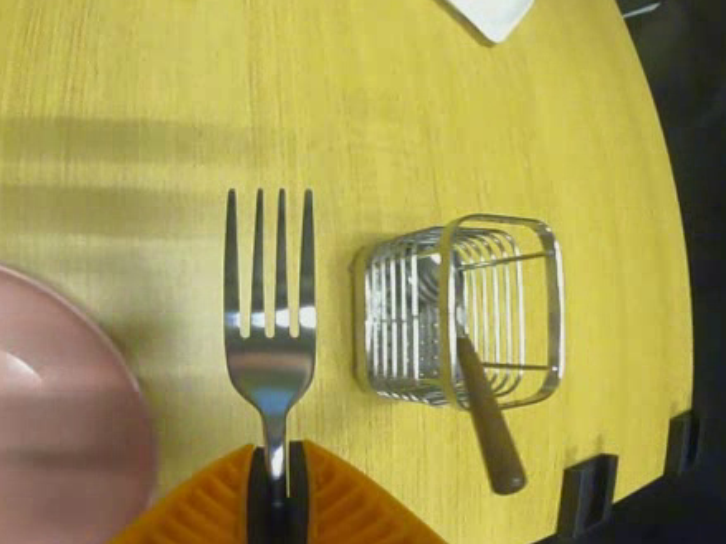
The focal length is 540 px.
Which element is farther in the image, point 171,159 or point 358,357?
point 358,357

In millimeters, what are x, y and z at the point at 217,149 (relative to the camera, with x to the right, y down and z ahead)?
(-84, -82, 302)

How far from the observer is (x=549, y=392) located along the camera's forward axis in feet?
0.89

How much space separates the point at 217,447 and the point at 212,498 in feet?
0.60

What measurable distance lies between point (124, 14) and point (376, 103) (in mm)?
185

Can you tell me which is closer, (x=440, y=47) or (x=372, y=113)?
(x=372, y=113)

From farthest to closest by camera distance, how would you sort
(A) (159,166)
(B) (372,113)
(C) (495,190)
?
(C) (495,190) → (B) (372,113) → (A) (159,166)

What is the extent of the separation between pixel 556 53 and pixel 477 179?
0.23 metres

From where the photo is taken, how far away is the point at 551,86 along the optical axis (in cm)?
46.9

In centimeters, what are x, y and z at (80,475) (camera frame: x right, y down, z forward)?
(-13.9, 12.2, 23.2)

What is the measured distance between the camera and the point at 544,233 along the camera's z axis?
0.27 metres

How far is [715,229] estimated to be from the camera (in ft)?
2.40

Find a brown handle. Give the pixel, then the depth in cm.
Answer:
(488,417), 21.8 cm

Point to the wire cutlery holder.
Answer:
[465, 311]

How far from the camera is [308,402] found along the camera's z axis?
1.019ft

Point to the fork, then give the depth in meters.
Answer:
(272, 372), 0.140 meters

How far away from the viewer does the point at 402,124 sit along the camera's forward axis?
372 millimetres

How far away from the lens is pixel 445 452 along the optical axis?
35.5 cm

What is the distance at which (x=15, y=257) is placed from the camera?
0.784ft

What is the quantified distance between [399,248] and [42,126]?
0.702 feet
